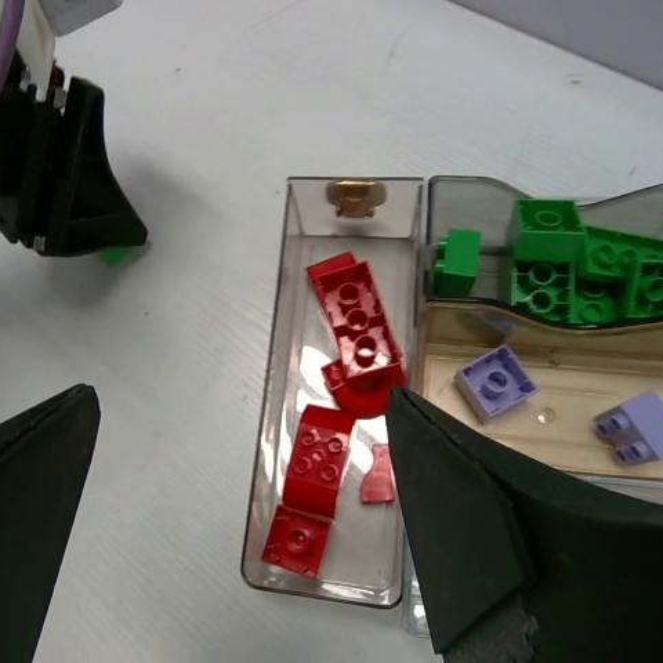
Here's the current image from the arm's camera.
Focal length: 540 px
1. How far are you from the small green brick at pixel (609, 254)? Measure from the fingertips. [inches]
About 10.8 inches.
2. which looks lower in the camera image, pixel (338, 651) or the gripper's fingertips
In the camera image, pixel (338, 651) appears lower than the gripper's fingertips.
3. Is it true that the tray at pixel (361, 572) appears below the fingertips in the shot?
Yes.
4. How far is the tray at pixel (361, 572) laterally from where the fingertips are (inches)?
From here, 2.4 inches to the right.
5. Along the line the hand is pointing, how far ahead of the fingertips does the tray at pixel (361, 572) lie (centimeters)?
Roughly 0.9 centimeters.
